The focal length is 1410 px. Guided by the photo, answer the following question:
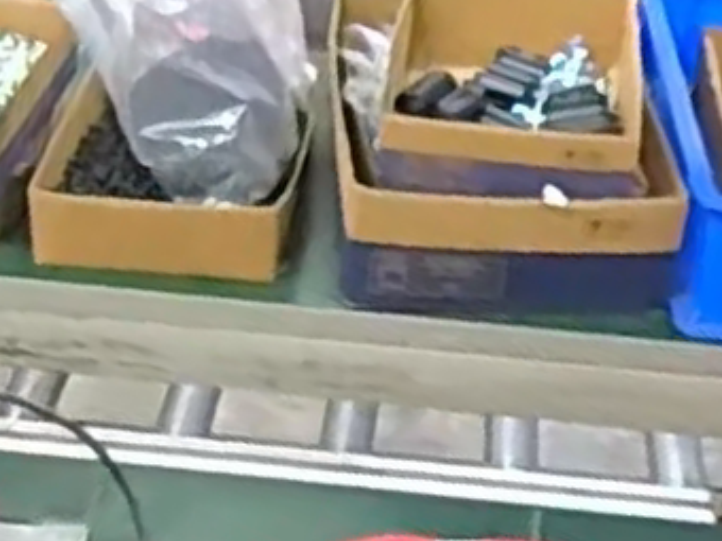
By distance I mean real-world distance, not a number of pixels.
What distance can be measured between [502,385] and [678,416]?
0.095 m

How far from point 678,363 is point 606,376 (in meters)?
0.038

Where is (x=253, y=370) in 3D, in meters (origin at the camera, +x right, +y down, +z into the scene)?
(-0.057, 0.053, 0.757)

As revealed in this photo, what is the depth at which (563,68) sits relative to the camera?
80.2 cm

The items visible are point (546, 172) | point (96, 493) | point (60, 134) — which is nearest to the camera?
point (546, 172)

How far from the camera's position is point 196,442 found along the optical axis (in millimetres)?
1299

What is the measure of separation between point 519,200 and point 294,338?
0.452ft

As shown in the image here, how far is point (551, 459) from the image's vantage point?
1.667m

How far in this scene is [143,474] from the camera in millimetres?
1291

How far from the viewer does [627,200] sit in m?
0.701

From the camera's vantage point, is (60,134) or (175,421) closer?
(60,134)

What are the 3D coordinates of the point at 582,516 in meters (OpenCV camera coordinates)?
(0.189, 0.209, 1.210)

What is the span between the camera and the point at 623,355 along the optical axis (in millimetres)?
747

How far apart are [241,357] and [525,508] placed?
1.775 feet

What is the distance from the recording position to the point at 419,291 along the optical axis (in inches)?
28.50

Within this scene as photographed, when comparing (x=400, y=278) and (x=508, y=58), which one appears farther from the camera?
(x=508, y=58)

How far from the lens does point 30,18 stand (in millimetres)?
867

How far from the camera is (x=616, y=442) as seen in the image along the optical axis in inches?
65.26

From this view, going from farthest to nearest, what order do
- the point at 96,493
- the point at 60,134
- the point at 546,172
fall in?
the point at 96,493, the point at 60,134, the point at 546,172

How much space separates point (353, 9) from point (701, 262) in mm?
300

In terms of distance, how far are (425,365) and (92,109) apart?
10.20 inches

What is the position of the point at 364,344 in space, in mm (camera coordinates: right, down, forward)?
(2, 39, 738)

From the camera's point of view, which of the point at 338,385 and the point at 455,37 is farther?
the point at 455,37
